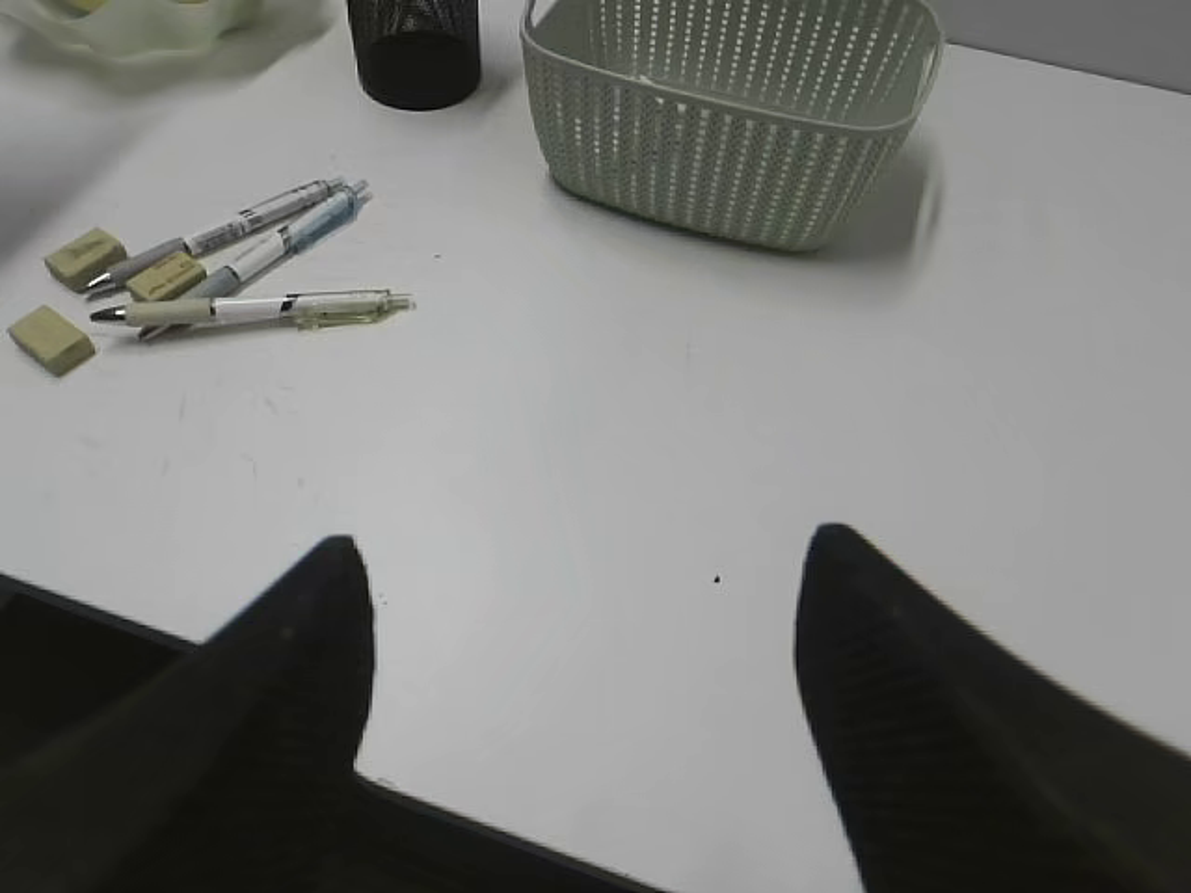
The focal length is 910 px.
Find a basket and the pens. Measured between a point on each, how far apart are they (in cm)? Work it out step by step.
Basket: at (726, 131), depth ≈ 43.5 cm
Pens: at (242, 270), depth ≈ 45.5 cm
Offset across the image ≈ 24.5 cm
Depth offset = 45.5 - 43.5 = 2.0 cm
Straight-line distance = √(offset across the image² + depth offset²) = √(24.5² + 2.0²) = 24.6 cm
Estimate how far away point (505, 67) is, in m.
0.59
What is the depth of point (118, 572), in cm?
36.2
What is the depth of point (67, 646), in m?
0.38
